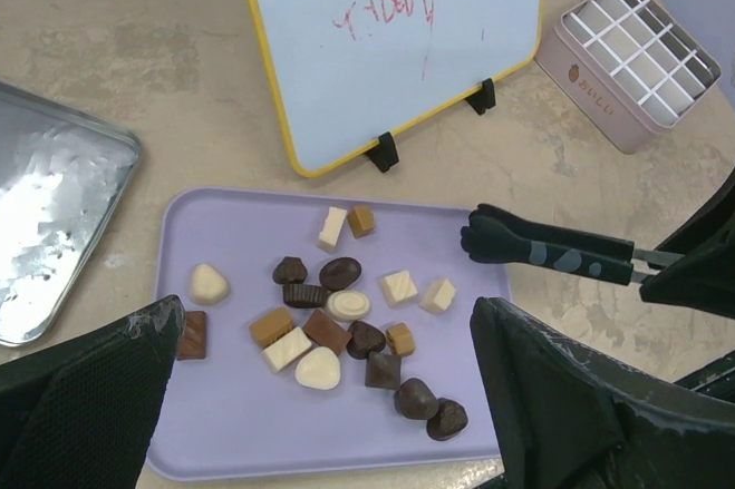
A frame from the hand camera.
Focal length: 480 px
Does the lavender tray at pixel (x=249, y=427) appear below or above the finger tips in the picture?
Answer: Below.
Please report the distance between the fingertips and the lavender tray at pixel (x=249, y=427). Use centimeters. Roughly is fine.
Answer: About 25cm.
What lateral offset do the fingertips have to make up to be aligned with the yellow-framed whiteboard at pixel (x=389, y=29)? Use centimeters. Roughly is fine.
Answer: 3cm right.
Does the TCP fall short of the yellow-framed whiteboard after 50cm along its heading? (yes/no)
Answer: No.
